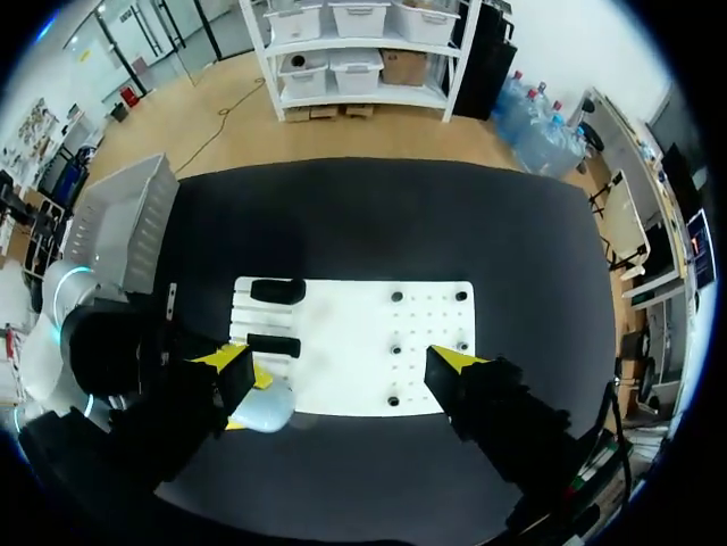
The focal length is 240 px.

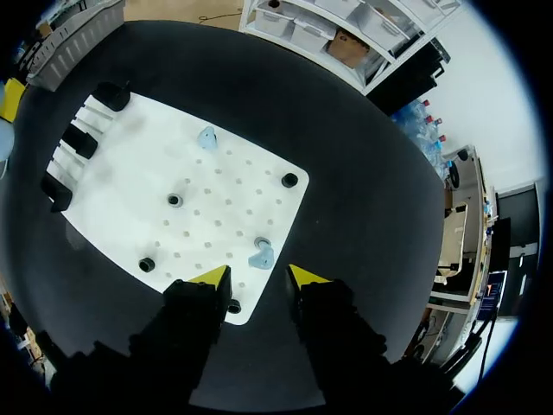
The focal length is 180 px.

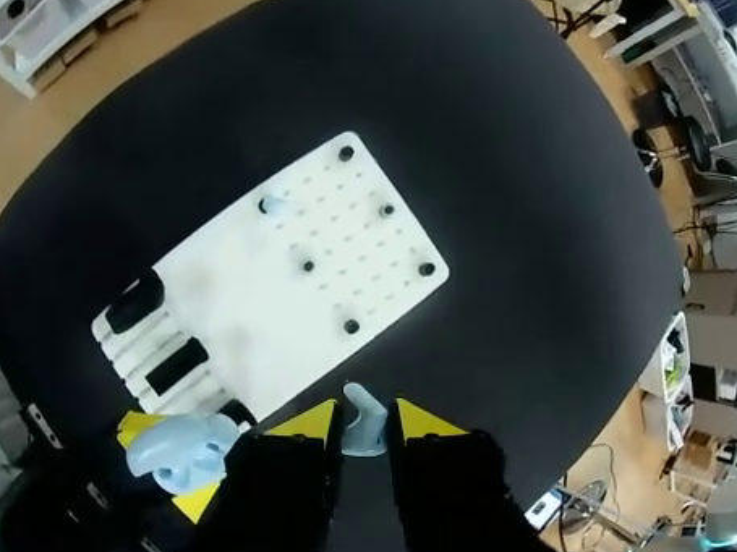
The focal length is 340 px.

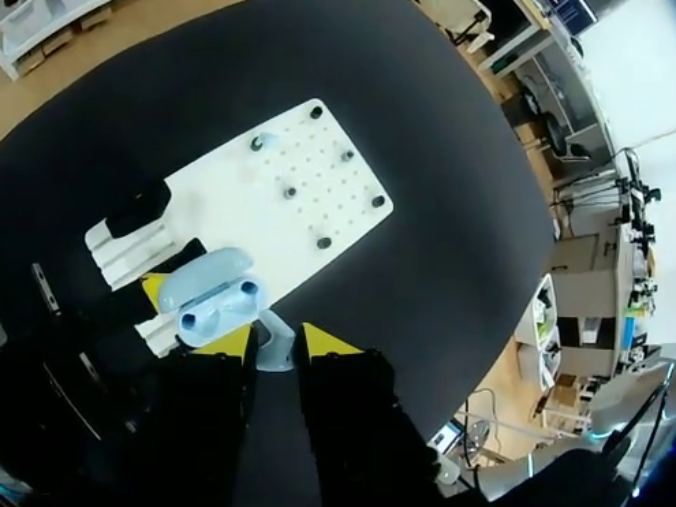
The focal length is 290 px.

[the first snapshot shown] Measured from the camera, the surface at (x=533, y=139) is 1.01 meters away.
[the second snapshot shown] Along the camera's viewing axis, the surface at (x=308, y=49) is 1.03 meters out.
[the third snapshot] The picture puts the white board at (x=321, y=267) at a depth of 0.28 meters.
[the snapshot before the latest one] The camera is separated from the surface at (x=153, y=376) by 0.22 meters.
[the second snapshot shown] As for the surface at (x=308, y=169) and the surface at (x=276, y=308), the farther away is the surface at (x=308, y=169).
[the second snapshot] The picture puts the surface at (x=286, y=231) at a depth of 0.16 meters.
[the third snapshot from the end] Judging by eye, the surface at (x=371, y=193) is 0.20 meters from the camera.
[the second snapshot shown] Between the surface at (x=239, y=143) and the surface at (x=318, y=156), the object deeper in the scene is the surface at (x=318, y=156).
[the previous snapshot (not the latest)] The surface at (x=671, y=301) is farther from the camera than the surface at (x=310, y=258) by 0.12 meters.
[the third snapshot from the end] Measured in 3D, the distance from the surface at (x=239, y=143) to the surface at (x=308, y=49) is 1.47 meters.
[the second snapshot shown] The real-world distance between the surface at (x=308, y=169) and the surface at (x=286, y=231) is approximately 0.07 meters.
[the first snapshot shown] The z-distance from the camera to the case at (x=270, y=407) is 0.12 meters.
